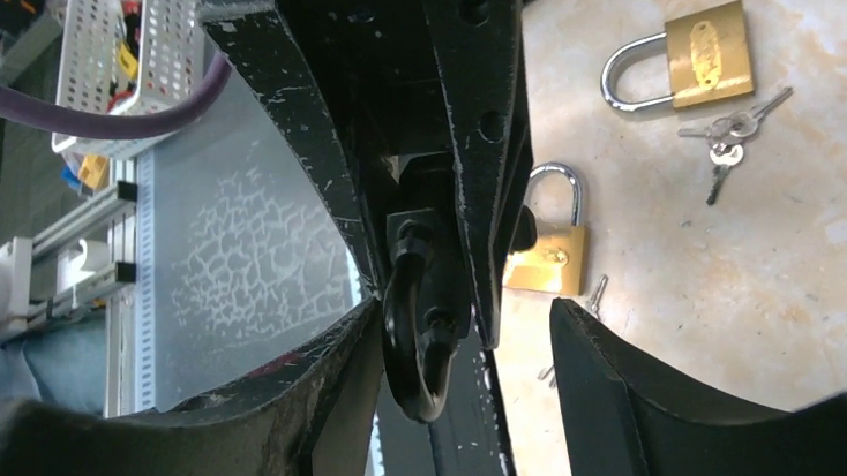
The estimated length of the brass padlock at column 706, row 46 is 9.8 centimetres.
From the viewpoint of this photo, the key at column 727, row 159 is 32.9 centimetres away.
